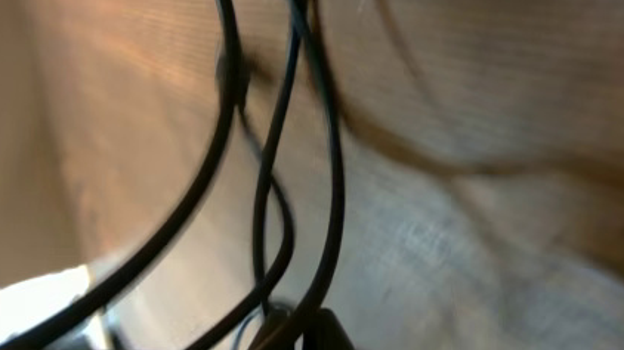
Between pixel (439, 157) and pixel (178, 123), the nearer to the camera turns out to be pixel (439, 157).
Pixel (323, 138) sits 138 mm from the camera.
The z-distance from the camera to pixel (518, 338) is 102 mm.
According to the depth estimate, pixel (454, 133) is 99 mm from the camera.
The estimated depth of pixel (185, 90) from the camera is 212 mm.
